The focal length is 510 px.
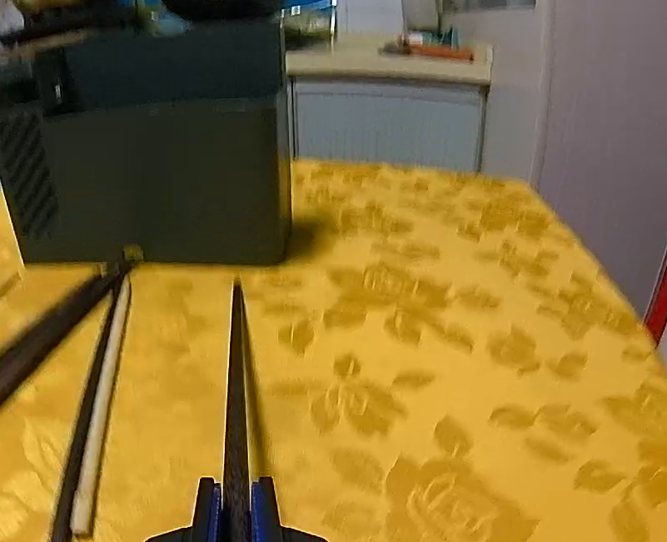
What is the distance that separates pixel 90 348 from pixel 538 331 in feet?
0.87

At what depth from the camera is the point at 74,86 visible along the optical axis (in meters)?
0.33

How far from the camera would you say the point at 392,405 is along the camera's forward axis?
232 mm

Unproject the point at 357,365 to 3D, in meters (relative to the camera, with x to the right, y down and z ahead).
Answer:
(0.013, 0.047, 0.258)

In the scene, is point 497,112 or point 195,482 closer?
point 195,482

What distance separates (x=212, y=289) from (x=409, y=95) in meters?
0.80

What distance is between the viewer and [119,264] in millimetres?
341

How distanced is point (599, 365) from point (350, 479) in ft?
0.57

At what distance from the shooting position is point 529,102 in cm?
77.4

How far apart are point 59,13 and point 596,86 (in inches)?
47.02

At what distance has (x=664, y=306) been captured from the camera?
628 millimetres

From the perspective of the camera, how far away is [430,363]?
26.3 centimetres

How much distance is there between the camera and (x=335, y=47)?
48.41 inches

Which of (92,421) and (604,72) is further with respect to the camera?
(604,72)

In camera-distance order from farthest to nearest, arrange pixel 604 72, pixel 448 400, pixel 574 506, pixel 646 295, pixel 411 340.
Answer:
pixel 646 295, pixel 604 72, pixel 411 340, pixel 448 400, pixel 574 506

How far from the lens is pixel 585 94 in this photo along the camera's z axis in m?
0.71

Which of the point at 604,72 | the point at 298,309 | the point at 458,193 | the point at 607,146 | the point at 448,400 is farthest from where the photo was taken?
the point at 607,146

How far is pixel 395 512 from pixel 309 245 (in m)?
0.24

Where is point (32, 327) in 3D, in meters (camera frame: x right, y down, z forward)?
(-0.178, 0.028, 0.266)

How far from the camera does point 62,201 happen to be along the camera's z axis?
33.0 cm

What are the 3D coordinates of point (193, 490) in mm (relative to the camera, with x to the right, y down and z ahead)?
(-53, 85, 181)

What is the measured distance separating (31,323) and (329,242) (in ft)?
0.72

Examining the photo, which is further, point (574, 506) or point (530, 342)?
point (530, 342)
